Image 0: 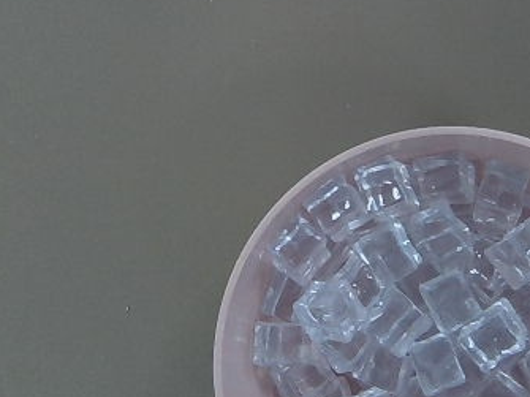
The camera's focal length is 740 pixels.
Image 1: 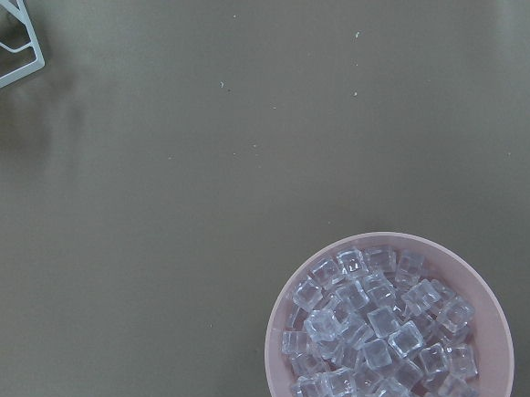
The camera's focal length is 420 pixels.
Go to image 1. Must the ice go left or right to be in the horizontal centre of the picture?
left
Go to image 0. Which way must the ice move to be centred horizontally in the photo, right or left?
left
